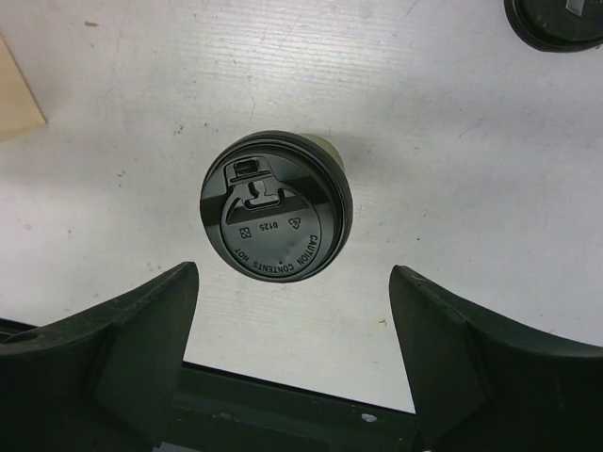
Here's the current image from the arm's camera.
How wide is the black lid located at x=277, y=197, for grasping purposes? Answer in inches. 3.3 inches
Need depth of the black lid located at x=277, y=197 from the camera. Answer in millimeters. 201 millimeters
